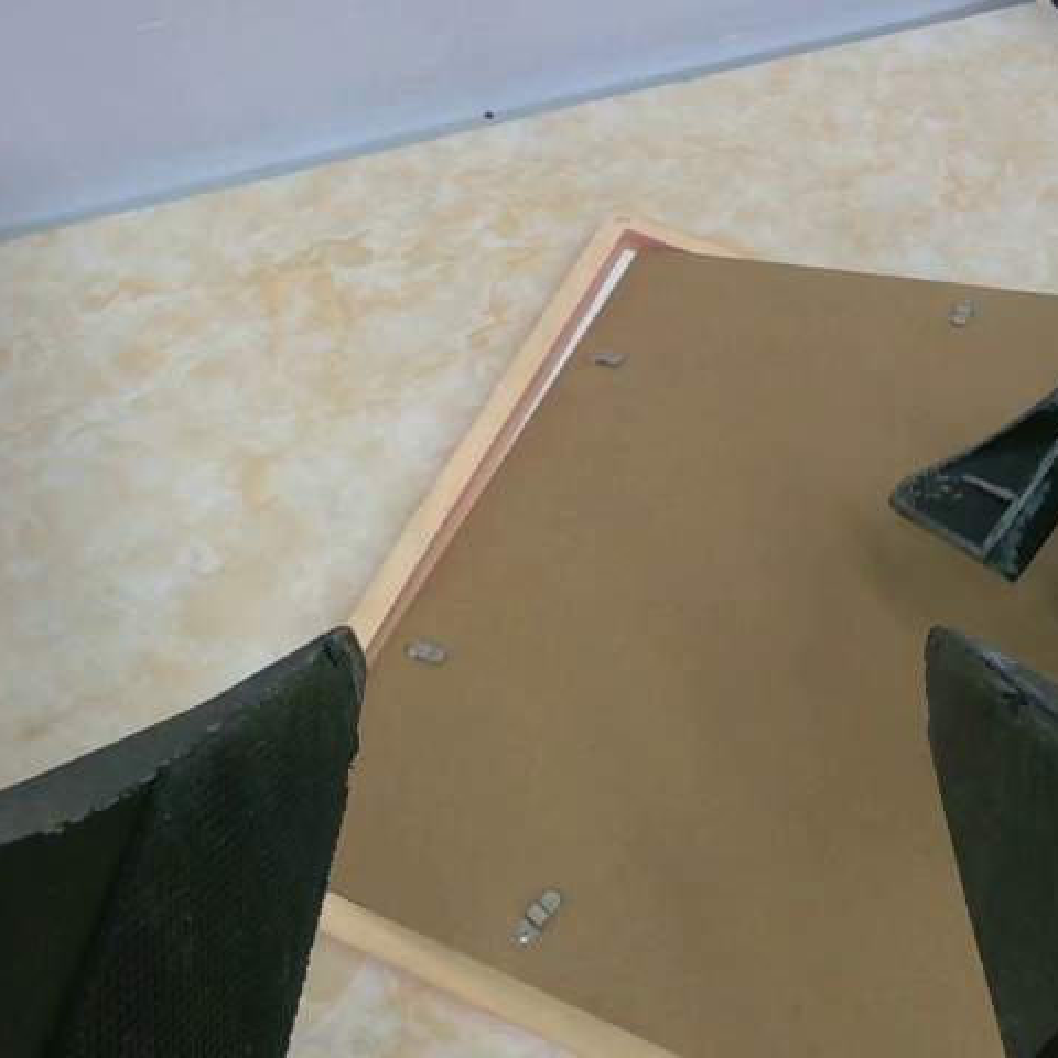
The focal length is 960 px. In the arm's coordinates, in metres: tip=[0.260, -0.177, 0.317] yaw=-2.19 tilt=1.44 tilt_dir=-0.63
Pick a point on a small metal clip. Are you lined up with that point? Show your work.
Small metal clip: at (543, 909)
Going straight down, the gripper lands at: (577, 949)
Gap right in the picture ≈ -0.015 m
Gap up in the picture ≈ 0.015 m
Picture right, in the arm's axes = (cos(yaw), sin(yaw)) = (cos(-2.19), sin(-2.19)) = (-0.580, -0.814)
Picture up, in the arm's axes = (-sin(yaw), cos(yaw)) = (0.814, -0.580)
Move = gap right × picture right + gap up × picture up = -0.015 × (-0.580, -0.814) + 0.015 × (0.814, -0.580) = (0.021, 0.004) m
New position = tip + move = (0.260, -0.177) + (0.021, 0.004) = (0.281, -0.173) m
Distance to move = √(0.021² + 0.004²) = 0.021 m
Lined up (within 0.02 m)? 0.021 ≥ 0.02, so no
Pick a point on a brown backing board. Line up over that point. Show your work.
Brown backing board: at (653, 754)
Going straight down, the gripper lands at: (577, 949)
Gap right in the picture ≈ 0.030 m
Gap up in the picture ≈ 0.080 m
Picture right, in the arm's axes = (cos(yaw), sin(yaw)) = (cos(-2.19), sin(-2.19)) = (-0.580, -0.814)
Picture up, in the arm's axes = (-sin(yaw), cos(yaw)) = (0.814, -0.580)
Move = gap right × picture right + gap up × picture up = 0.030 × (-0.580, -0.814) + 0.080 × (0.814, -0.580) = (0.048, -0.071) m
New position = tip + move = (0.260, -0.177) + (0.048, -0.071) = (0.308, -0.248) m
Distance to move = √(0.048² + (-0.071)²) = 0.086 m
Lined up before moving (within 0.02 m)? 0.086 ≥ 0.02, so no
